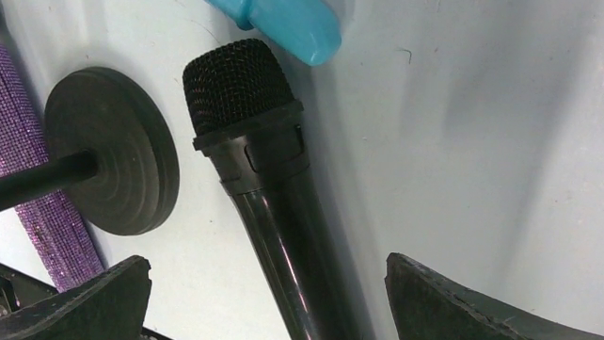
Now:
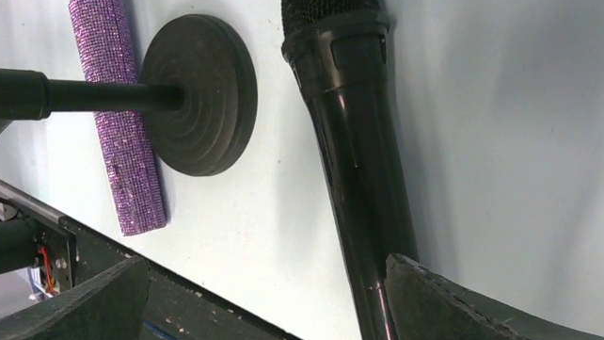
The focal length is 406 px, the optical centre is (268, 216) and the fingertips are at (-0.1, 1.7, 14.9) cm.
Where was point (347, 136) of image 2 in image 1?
[275, 235]
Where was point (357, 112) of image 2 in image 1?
[281, 211]
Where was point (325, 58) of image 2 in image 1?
[242, 162]
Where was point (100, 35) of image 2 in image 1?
out of view
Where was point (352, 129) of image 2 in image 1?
[279, 228]
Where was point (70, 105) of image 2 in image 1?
out of view
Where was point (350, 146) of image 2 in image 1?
[280, 244]
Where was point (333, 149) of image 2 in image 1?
[262, 243]
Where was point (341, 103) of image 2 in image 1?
[264, 202]
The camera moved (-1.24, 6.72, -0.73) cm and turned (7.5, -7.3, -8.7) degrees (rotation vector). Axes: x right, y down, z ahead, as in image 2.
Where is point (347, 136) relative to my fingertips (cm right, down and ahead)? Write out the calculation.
Match in image 1: (275, 235)
Lens distortion: small
With the camera's turn undone = (275, 235) rotated by (-7.5, 7.3, 8.7) degrees = (320, 294)
Disparity in y = 294 - 136 = 158 px
Pixels from centre = 294 - 216 = 78 px
Depth = (focal length * move down - pixels from centre * move ahead) / disparity = (406 * 6.72 - 78 * (-0.73)) / 158 = (2728.32 - (-56.94)) / 158 = 2785.26 / 158 = 17.6 cm
Right of the camera = (x - centre x) * depth / focal length = (347 - 268) * 17.6 / 406 = 3.4 cm
Down from the camera = (y - centre y) * depth / focal length = (136 - 216) * 17.6 / 406 = -3.5 cm
Offset = (right, down, depth) - fingertips = (3.4, -3.5, 17.6) - (-0.1, 1.7, 14.9) = (3.5, -5.2, 2.7) cm
Between the fingers? no
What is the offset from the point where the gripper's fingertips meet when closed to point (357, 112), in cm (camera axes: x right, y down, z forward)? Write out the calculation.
Match in image 1: (281, 211)
Lens distortion: small
With the camera's turn undone = (281, 211) rotated by (-7.5, 7.3, 8.7) degrees = (330, 271)
Disparity in y = 271 - 112 = 159 px
Pixels from centre = 271 - 216 = 55 px
Depth = (focal length * move down - pixels from centre * move ahead) / disparity = (406 * 6.72 - 55 * (-0.73)) / 159 = (2728.32 - (-40.15)) / 159 = 2768.47 / 159 = 17.4 cm
Right of the camera = (x - centre x) * depth / focal length = (357 - 268) * 17.4 / 406 = 3.8 cm
Down from the camera = (y - centre y) * depth / focal length = (112 - 216) * 17.4 / 406 = -4.5 cm
Offset = (right, down, depth) - fingertips = (3.8, -4.5, 17.4) - (-0.1, 1.7, 14.9) = (3.9, -6.2, 2.5) cm
Between the fingers? no
